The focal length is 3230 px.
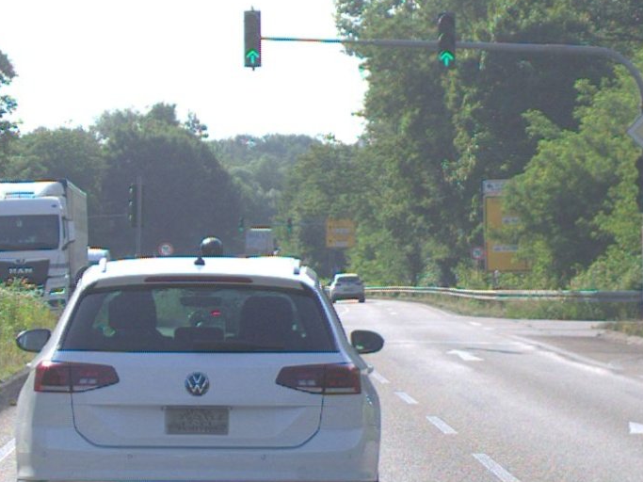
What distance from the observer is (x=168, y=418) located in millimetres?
14354

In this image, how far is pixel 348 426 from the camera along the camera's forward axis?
47.5ft

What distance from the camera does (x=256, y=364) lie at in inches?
567

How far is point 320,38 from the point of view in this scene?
212 ft

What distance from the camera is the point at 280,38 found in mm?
64212
